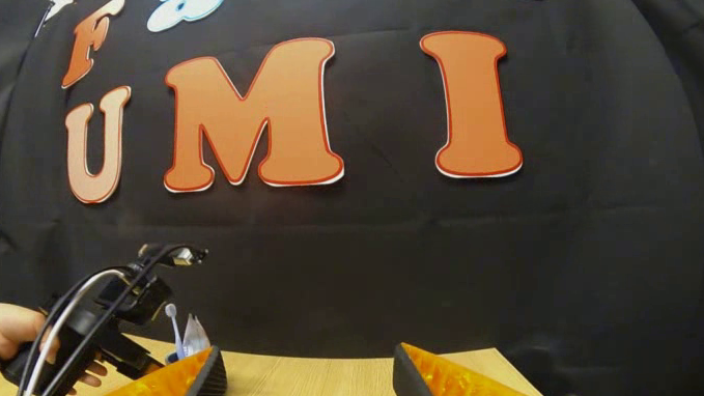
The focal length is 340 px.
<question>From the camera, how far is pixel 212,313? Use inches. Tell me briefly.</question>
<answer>Somewhere near 23.1 in.</answer>
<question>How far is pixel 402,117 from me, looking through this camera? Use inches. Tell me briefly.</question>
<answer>About 20.3 in from the camera.</answer>
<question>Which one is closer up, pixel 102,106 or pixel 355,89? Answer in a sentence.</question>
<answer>That would be pixel 355,89.</answer>
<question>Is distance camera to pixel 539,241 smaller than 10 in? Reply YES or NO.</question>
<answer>NO</answer>
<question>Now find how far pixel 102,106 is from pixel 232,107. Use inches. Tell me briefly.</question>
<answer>16.0 in</answer>
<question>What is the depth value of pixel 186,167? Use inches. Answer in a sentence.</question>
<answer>It's about 22.7 in away.</answer>
